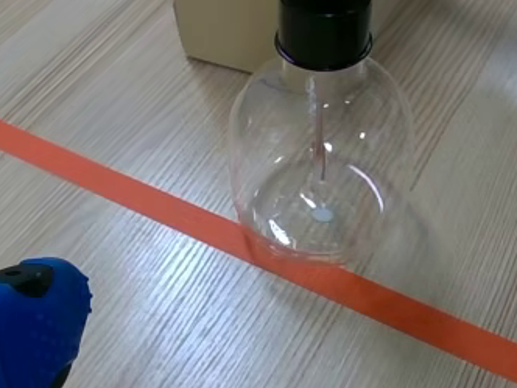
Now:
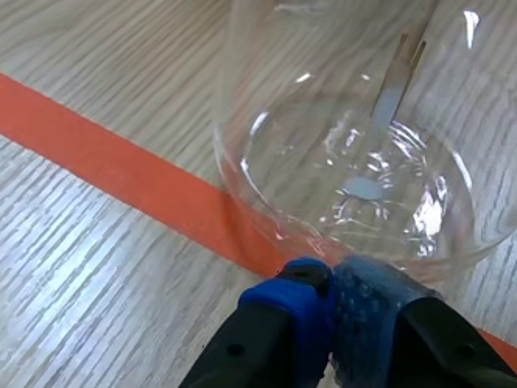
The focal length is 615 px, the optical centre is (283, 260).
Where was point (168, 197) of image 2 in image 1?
[215, 232]
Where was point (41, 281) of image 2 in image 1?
[155, 281]
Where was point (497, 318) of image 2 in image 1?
[394, 279]
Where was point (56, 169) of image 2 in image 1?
[159, 225]
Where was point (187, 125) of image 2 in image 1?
[225, 191]
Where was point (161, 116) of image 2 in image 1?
[210, 188]
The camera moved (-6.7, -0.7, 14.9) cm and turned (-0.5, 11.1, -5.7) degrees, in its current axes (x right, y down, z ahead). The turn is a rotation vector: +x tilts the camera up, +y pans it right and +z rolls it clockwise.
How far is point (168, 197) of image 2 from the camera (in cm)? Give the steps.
Same point in image 1: (215, 232)
Lens distortion: small
Without the rotation = (215, 232) rotated by (0.5, -11.1, 5.7) degrees = (94, 212)
Disparity in x = 94 - 168 = -74 px
Pixels from centre = 94 - 283 = -189 px
Depth = (focal length * move right - pixels from centre * move ahead) / disparity = (615 * (-6.7) - (-189) * 14.9) / (-74) = (-4120.5 - (-2816.1)) / (-74) = -1304.4 / (-74) = 17.6 cm
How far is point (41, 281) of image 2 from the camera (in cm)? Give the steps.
Same point in image 1: (155, 281)
Lens distortion: small
Without the rotation = (155, 281) rotated by (0.5, -11.1, 5.7) degrees = (23, 257)
Disparity in y = 257 - 281 = -24 px
Pixels from centre = 257 - 260 = -3 px
Depth = (focal length * move down - pixels from centre * move ahead) / disparity = (615 * (-0.7) - (-3) * 14.9) / (-24) = (-430.5 - (-44.7)) / (-24) = -385.8 / (-24) = 16.1 cm
